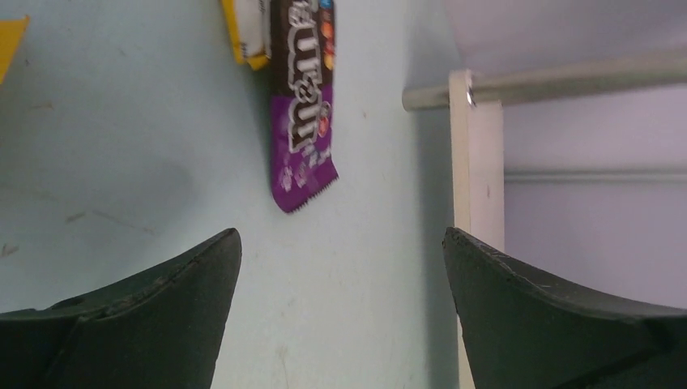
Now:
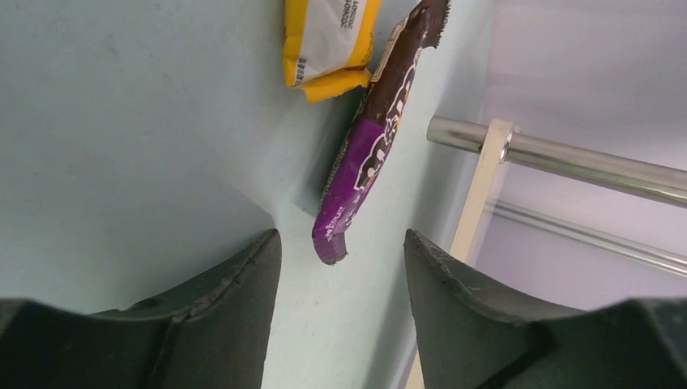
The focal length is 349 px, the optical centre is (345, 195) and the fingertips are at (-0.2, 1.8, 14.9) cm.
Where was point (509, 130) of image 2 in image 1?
[467, 76]
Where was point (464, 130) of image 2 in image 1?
[441, 90]
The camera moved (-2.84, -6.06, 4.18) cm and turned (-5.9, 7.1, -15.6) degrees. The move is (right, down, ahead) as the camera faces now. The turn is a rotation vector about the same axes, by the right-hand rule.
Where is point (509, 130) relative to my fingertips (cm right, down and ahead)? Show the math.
Same point in image 1: (467, 76)
Lens distortion: small
With the camera's turn undone = (467, 76) rotated by (5.9, -7.1, 15.6) degrees = (456, 72)
Disparity in y = 72 − 130 = -58 px
Pixels from centre = 72 − 195 = -123 px
Depth = (focal length × move down − pixels from centre × move ahead) / disparity = (349 × (-6.06) − (-123) × 4.18) / (-58) = (-2114.94 − (-514.14)) / (-58) = -1600.8 / (-58) = 27.6 cm
Right of the camera = (x − centre x) × depth / focal length = (509 − 345) × 27.6 / 349 = 13.0 cm
Down from the camera = (y − centre y) × depth / focal length = (130 − 195) × 27.6 / 349 = -5.1 cm
Offset = (right, down, depth) − fingertips = (13.0, -5.1, 27.6) − (-0.2, 1.8, 14.9) = (13.2, -6.9, 12.7) cm
Between the fingers? no
